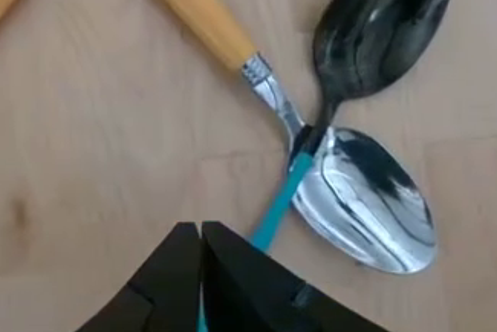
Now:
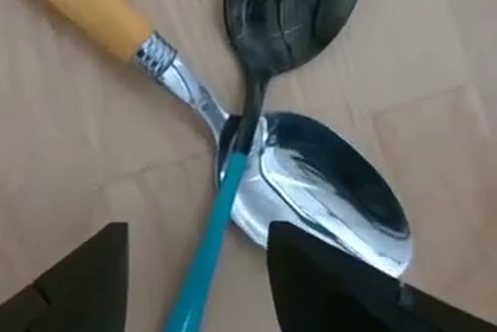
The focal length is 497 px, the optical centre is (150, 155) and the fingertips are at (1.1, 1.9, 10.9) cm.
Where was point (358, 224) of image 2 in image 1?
[392, 226]
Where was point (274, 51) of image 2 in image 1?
[348, 81]
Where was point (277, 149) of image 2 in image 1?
[338, 157]
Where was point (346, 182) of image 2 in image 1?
[388, 192]
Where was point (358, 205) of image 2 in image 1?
[395, 212]
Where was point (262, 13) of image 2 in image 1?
[342, 51]
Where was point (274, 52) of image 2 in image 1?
[348, 82]
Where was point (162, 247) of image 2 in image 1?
[236, 217]
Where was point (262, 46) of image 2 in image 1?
[339, 76]
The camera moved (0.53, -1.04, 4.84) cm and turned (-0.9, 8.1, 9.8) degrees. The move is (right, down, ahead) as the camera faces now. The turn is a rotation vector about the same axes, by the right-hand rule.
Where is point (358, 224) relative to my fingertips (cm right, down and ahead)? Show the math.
In image 1: (392, 226)
Lens distortion: small
Without the rotation = (392, 226) rotated by (0.9, -8.1, -9.8) degrees = (317, 180)
Parallax in y = 180 - 224 = -44 px
Pixels from centre = 180 - 155 = 25 px
Depth = (focal length × move down - pixels from centre × move ahead) / parallax = (497 × (-1.04) - 25 × 4.84) / (-44) = (-516.88 - 121) / (-44) = -637.88 / (-44) = 14.5 cm
Right of the camera = (x - centre x) × depth / focal length = (358 - 150) × 14.5 / 497 = 6.1 cm
Down from the camera = (y - centre y) × depth / focal length = (224 - 155) × 14.5 / 497 = 2.0 cm
From the fingertips = (right, down, depth) - fingertips = (6.1, 2.0, 14.5) - (1.1, 1.9, 10.9) = (5.0, 0.1, 3.6) cm
Would closing now pinch that exact spot? no
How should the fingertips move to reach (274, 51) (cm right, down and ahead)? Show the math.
In image 1: (348, 81)
Lens distortion: small
Without the rotation = (348, 81) rotated by (0.9, -8.1, -9.8) degrees = (256, 51)
Parallax in x = 256 - 274 = -18 px
Pixels from centre = 256 - 150 = 106 px
Depth = (focal length × move right - pixels from centre × move ahead) / parallax = (497 × 0.53 - 106 × 4.84) / (-18) = (263.41 - 513.04) / (-18) = -249.63 / (-18) = 13.9 cm
Right of the camera = (x - centre x) × depth / focal length = (274 - 150) × 13.9 / 497 = 3.5 cm
Down from the camera = (y - centre y) × depth / focal length = (51 - 155) × 13.9 / 497 = -2.9 cm
From the fingertips = (right, down, depth) - fingertips = (3.5, -2.9, 13.9) - (1.1, 1.9, 10.9) = (2.4, -4.8, 3.0) cm
Would closing now pinch that exact spot? no
